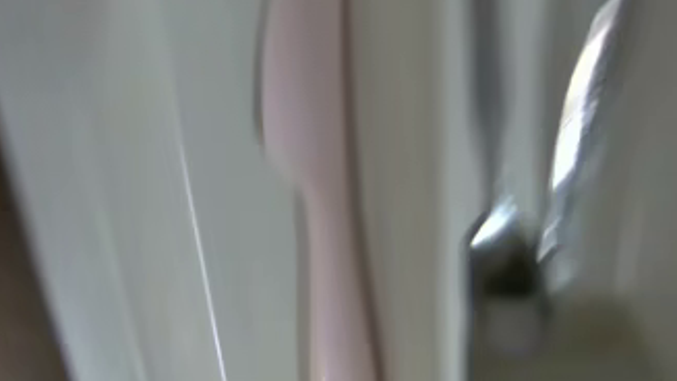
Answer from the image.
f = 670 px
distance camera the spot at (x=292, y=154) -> 18.5 cm
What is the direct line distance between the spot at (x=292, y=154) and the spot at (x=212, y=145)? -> 2.2 cm
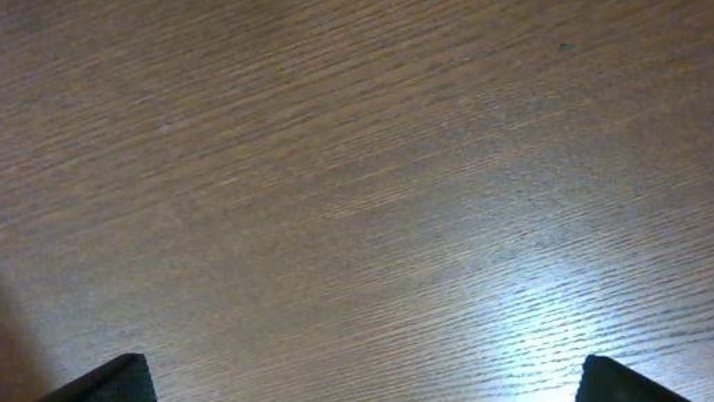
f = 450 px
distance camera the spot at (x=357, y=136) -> 20.6 cm
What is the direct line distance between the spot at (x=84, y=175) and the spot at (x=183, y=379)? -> 11.7 cm
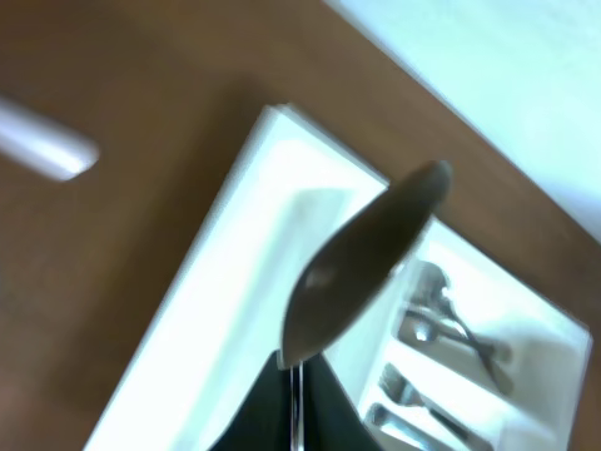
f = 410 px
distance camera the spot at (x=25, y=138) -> 27.9 cm
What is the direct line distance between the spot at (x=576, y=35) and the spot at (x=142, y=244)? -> 39.7 cm
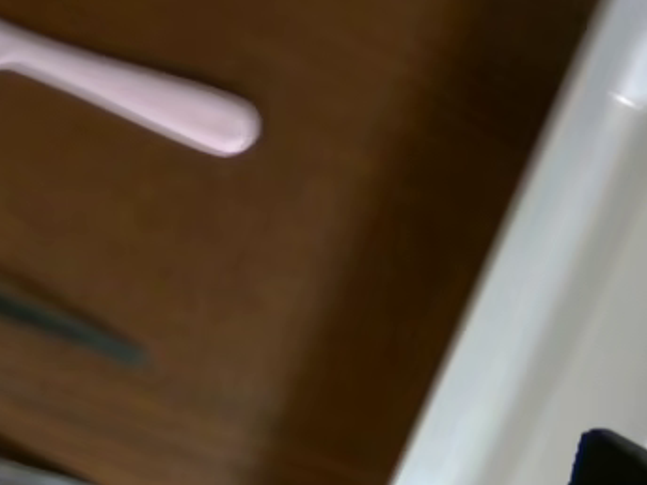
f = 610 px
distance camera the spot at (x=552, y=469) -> 27.1 cm
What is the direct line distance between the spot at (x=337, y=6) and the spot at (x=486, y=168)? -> 9.1 cm
